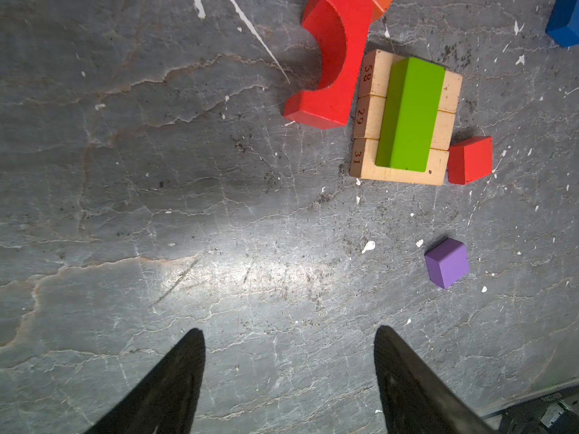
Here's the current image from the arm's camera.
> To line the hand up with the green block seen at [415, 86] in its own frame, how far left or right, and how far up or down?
7.7 centimeters right and 8.2 centimeters up
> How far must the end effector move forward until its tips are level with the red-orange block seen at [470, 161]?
about 12.2 centimeters
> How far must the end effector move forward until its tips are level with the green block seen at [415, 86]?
about 9.7 centimeters
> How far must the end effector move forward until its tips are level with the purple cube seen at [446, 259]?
about 10.0 centimeters
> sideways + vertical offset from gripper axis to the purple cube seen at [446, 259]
13.3 centimeters right and 4.2 centimeters down
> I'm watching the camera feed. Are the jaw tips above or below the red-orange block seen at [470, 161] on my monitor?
below
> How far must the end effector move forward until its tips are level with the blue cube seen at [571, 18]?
about 17.4 centimeters
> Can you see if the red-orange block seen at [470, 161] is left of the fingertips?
no
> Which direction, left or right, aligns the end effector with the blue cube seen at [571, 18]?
right
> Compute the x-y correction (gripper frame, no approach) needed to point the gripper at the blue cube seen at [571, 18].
23.1 centimeters right and 12.6 centimeters up
